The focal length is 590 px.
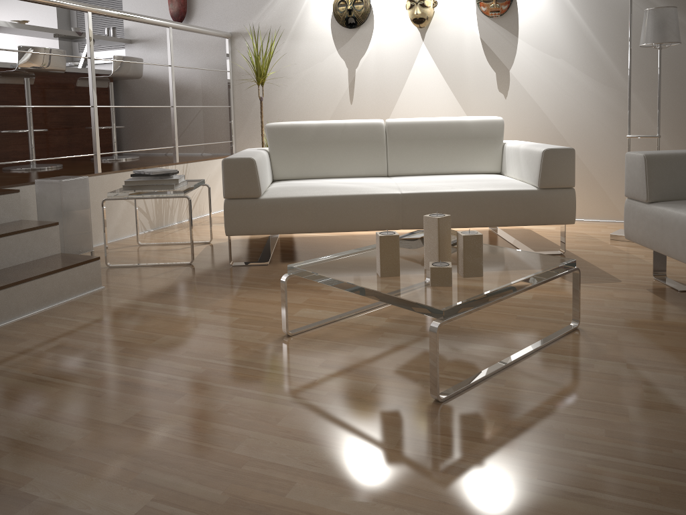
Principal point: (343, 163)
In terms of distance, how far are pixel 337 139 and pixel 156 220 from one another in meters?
1.54

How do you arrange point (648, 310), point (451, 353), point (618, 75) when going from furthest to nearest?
point (618, 75)
point (648, 310)
point (451, 353)

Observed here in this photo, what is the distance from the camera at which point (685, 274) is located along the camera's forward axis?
269cm

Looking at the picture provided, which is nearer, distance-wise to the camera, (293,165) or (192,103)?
(293,165)

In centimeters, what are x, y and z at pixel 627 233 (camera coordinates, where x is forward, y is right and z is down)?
(258, 125, 31)

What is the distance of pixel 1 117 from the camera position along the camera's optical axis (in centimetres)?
445

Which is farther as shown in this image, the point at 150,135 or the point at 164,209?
the point at 150,135

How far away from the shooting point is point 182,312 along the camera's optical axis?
2.36 m

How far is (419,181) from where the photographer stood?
10.4 feet

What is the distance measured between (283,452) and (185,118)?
14.0 feet

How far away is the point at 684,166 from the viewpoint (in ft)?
7.93

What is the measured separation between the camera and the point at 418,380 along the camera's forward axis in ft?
5.59

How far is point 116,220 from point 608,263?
9.64 ft

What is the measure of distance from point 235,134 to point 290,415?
12.3ft

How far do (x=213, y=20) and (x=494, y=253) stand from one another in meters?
3.71

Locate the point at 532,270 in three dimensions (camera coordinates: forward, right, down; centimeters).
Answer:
(192, 62, 35)

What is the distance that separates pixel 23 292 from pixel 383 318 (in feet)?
4.75

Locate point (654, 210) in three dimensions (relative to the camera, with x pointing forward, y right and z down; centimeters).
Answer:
(236, 125, 19)

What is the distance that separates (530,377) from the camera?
1.70m

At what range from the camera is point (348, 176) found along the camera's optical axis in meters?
3.52

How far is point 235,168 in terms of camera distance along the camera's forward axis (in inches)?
114

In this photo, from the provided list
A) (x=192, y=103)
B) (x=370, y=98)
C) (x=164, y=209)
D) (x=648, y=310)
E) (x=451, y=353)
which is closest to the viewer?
(x=451, y=353)

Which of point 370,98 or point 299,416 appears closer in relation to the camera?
point 299,416
